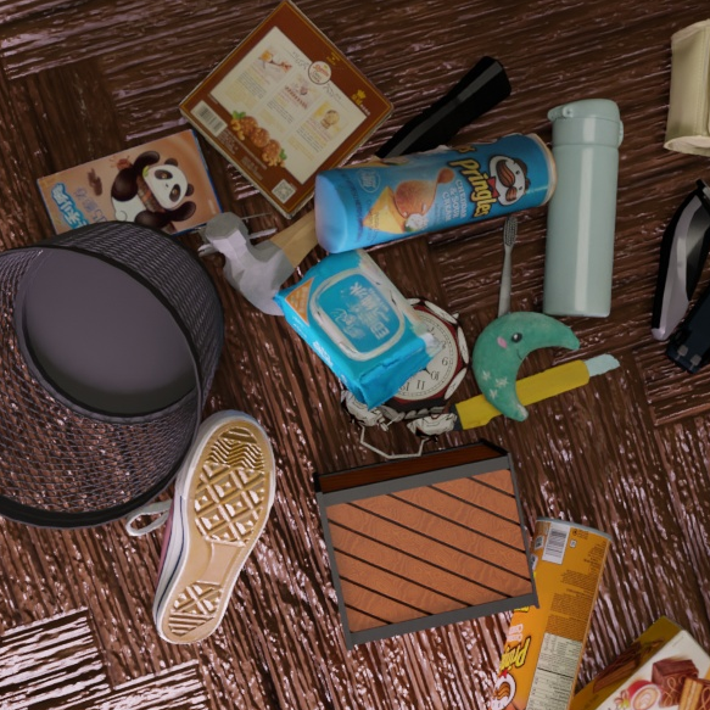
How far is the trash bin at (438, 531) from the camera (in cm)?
103.1
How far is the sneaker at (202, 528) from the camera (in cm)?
103.8
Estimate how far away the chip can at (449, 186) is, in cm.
101.3
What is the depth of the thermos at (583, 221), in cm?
107.3
